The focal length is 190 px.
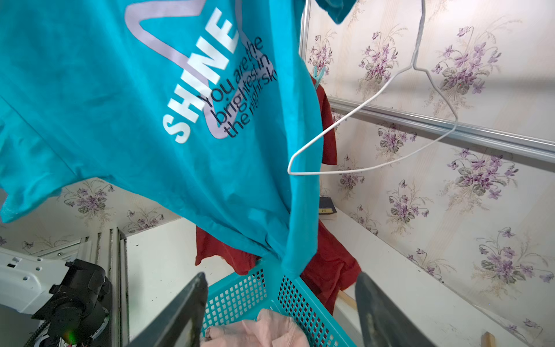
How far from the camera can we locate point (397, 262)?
1.932 ft

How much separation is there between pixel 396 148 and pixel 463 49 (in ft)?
0.84

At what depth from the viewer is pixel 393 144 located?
61.1cm

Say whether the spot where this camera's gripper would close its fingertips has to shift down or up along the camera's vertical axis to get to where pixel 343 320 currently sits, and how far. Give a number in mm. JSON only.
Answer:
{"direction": "down", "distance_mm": 265}

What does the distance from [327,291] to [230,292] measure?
0.23m

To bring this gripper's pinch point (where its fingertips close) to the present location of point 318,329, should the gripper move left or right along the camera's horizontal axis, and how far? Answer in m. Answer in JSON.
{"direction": "right", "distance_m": 0.073}

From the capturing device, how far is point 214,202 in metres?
0.25

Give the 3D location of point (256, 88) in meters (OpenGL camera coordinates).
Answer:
(-0.029, 0.096, -0.242)

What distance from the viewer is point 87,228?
0.61 meters

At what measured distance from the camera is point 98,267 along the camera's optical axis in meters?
0.40

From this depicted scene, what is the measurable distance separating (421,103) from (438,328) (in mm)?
516

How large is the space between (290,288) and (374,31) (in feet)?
2.31

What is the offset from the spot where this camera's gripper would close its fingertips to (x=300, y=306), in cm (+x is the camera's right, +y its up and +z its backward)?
(4.3, -20.9, -30.9)

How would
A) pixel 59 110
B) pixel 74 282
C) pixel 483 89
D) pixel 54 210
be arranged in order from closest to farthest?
1. pixel 59 110
2. pixel 74 282
3. pixel 483 89
4. pixel 54 210

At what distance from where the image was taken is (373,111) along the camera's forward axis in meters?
0.60

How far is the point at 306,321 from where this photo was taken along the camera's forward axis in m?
0.39

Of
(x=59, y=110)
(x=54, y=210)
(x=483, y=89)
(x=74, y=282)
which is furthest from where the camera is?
(x=54, y=210)

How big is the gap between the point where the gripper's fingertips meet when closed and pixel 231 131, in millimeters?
175

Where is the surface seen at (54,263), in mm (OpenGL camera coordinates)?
(-615, -233, -530)

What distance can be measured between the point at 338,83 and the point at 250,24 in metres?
0.57

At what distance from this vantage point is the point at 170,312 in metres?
0.07

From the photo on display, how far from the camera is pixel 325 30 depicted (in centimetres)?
70.4

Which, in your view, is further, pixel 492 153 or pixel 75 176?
pixel 492 153

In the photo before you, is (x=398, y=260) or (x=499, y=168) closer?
(x=499, y=168)

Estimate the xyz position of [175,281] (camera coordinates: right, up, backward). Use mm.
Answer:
(-272, -264, -504)

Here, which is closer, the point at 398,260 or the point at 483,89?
the point at 483,89

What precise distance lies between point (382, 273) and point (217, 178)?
1.813ft
